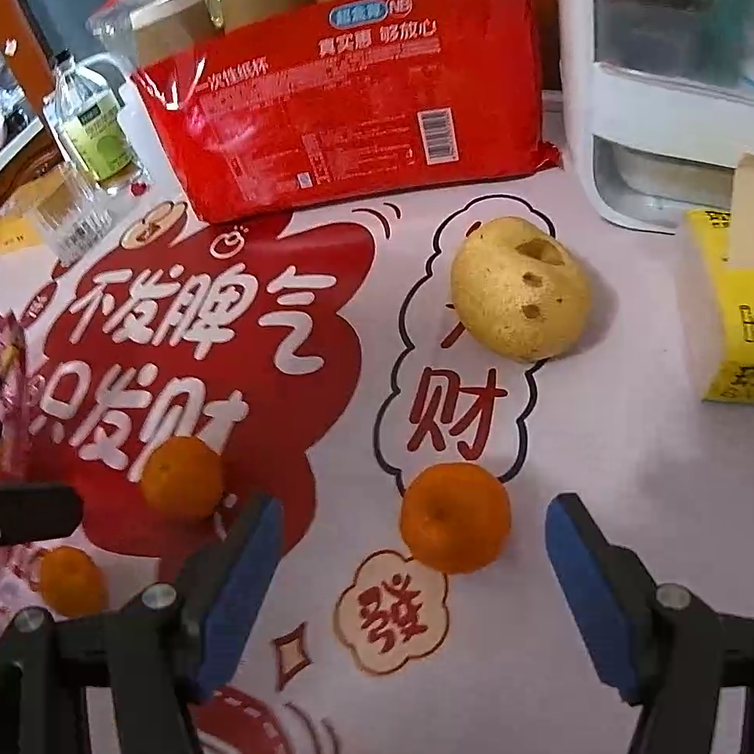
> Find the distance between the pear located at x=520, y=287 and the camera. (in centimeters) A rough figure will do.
The depth is 20 centimeters.
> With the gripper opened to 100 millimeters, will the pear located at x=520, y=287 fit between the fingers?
yes
